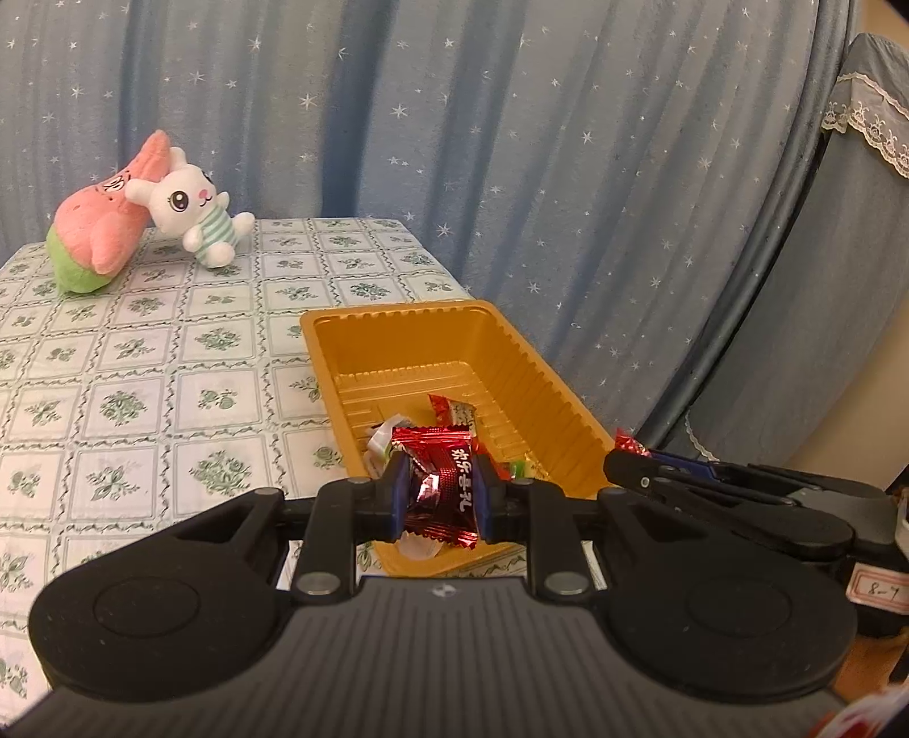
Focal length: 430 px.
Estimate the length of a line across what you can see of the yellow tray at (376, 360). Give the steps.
Real size: about 22.8 cm
Opposite edges: (317, 378), (581, 404)
Apparent size = sqrt((581 - 317)^2 + (404 - 378)^2) = 265 px
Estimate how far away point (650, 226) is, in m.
0.999
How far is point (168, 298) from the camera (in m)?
0.460
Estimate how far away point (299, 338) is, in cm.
45.2
